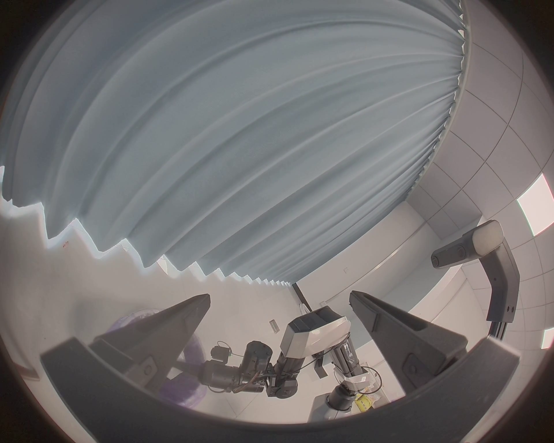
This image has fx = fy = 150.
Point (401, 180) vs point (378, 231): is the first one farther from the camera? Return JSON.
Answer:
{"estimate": false}
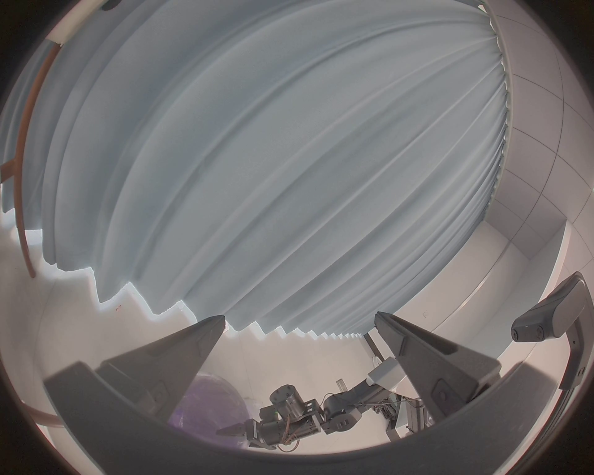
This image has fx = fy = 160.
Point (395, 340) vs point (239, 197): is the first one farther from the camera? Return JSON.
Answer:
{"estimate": false}
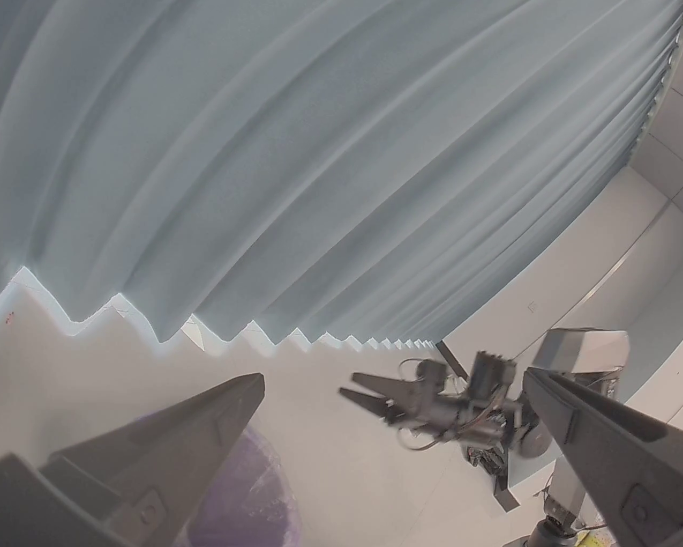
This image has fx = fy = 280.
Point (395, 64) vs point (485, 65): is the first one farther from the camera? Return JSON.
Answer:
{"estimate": false}
